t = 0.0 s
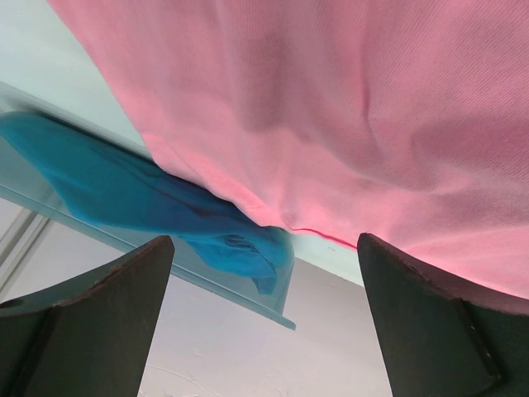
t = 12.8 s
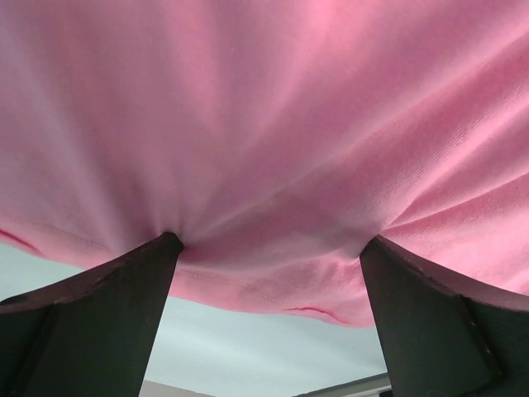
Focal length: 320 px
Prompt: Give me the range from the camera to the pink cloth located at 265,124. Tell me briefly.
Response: It's about 120 millimetres away.

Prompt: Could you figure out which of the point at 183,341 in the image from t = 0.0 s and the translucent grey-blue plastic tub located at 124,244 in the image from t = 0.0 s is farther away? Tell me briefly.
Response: The point at 183,341 in the image from t = 0.0 s.

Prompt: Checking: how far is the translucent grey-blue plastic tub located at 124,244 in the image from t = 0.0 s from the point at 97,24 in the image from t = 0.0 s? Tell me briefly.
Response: About 170 millimetres.

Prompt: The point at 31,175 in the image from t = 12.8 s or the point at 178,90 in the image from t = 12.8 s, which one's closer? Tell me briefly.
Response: The point at 178,90 in the image from t = 12.8 s is closer to the camera.

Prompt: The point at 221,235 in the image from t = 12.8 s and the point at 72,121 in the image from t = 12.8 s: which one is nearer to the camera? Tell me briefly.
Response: Should be the point at 72,121 in the image from t = 12.8 s.

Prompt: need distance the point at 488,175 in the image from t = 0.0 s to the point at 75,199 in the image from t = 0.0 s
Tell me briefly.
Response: My estimate is 271 millimetres.

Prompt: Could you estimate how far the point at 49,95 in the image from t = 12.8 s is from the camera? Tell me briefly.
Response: Depth: 112 millimetres.

